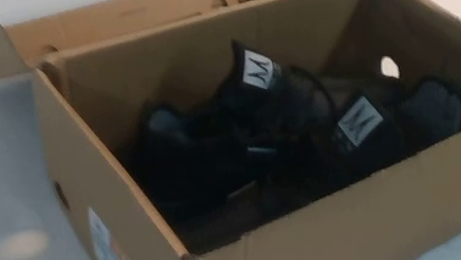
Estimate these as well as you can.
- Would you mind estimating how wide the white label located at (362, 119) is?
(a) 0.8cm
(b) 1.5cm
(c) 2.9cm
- c
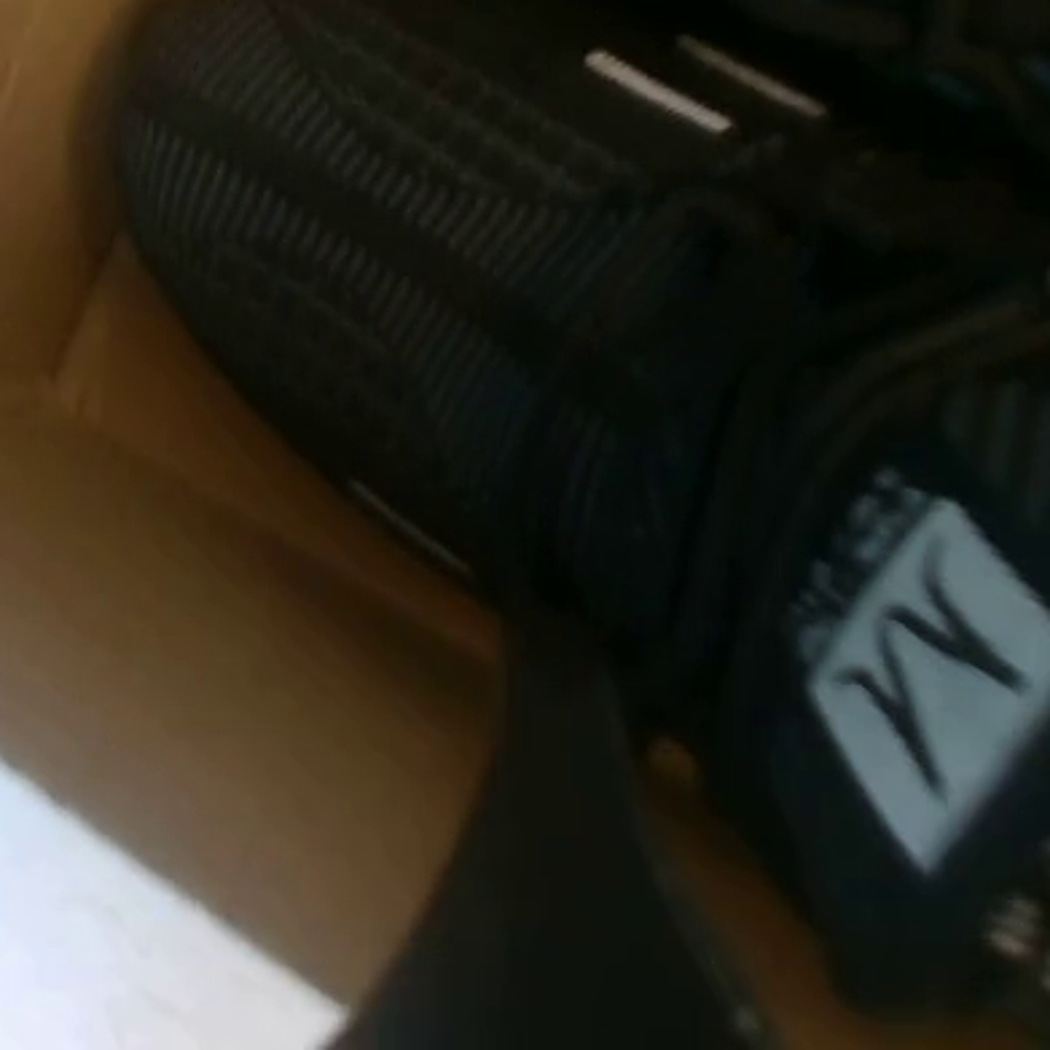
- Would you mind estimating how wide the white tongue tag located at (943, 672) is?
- 2.3cm
